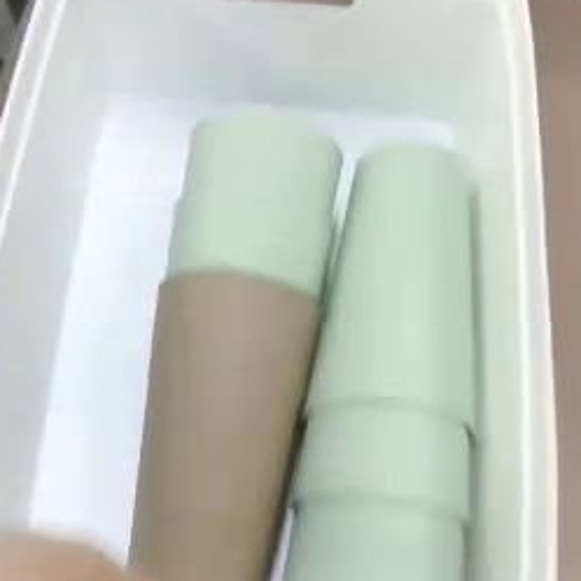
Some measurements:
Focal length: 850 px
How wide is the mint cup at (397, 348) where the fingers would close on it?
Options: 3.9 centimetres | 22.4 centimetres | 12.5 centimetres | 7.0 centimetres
7.0 centimetres

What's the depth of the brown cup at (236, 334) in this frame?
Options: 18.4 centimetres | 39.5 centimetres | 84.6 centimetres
39.5 centimetres

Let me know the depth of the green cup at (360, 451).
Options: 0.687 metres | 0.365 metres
0.365 metres

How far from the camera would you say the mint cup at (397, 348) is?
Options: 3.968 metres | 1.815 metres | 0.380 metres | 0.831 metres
0.380 metres

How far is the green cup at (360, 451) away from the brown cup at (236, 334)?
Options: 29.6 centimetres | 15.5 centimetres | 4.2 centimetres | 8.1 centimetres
8.1 centimetres

